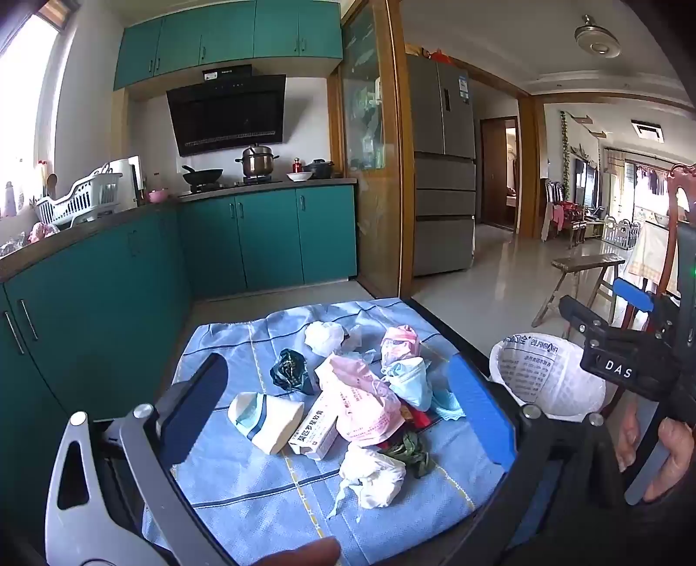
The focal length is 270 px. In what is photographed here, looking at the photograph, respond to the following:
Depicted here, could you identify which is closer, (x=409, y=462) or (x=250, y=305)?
(x=409, y=462)

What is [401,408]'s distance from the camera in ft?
1.02

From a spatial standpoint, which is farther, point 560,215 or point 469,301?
point 560,215

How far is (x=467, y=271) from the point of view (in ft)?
7.27

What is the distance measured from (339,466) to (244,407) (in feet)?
0.48

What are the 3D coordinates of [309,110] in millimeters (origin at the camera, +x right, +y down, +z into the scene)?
(-247, -1512, 2044)

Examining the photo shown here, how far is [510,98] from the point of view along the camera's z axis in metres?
3.04

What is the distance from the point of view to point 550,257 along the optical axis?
8.334ft

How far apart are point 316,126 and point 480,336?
6.901ft

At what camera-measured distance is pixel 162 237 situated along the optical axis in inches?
49.76

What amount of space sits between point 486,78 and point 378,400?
4214mm

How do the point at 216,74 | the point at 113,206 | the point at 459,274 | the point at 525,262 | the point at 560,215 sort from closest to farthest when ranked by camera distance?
the point at 113,206, the point at 216,74, the point at 459,274, the point at 525,262, the point at 560,215

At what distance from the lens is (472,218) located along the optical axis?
6.799 ft

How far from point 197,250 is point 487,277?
2.33 m

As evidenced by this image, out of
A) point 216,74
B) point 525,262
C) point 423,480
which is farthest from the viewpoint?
point 525,262

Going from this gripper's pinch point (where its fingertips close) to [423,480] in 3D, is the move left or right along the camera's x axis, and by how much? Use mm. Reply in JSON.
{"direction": "right", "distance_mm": 101}

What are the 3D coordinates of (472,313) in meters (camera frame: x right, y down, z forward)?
(0.868, 0.216, 1.548)

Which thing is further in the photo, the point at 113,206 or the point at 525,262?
the point at 525,262

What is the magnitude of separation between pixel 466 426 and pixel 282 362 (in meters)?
0.29

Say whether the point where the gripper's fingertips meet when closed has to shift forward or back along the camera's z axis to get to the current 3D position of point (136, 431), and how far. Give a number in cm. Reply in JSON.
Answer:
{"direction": "back", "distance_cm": 7.5}

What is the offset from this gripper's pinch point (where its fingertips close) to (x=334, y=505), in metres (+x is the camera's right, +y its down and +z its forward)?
(-0.003, 0.213, 0.085)

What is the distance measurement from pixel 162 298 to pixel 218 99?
4.871ft

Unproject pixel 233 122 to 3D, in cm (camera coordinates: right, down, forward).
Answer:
(-81.8, -124.1, 174.1)

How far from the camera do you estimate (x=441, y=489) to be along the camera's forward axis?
0.718 feet

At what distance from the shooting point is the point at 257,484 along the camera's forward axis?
0.24m

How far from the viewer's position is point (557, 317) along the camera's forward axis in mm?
1347

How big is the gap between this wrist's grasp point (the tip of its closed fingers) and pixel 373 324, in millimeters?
459
